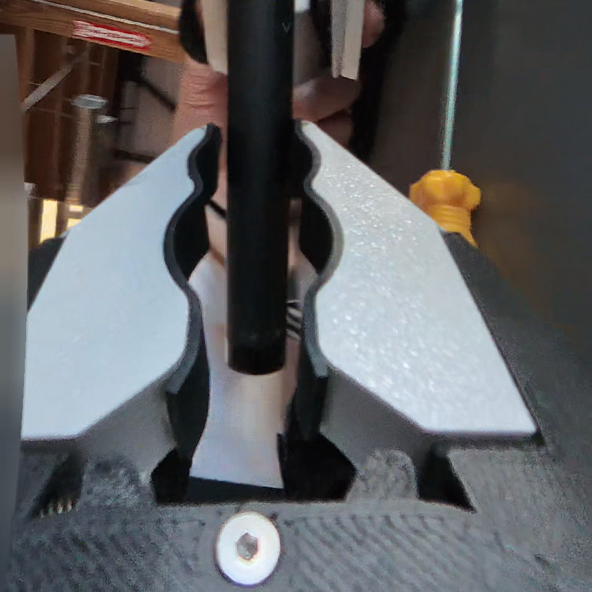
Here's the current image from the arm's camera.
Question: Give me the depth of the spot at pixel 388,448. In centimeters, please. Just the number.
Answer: 7.4

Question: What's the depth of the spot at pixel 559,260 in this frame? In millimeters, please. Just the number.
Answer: 113

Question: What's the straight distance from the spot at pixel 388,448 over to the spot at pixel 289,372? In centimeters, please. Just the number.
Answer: 25.3

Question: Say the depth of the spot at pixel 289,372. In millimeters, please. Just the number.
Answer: 325

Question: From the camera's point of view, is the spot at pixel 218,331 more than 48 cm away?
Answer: no

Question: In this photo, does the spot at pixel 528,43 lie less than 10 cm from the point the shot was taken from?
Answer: no

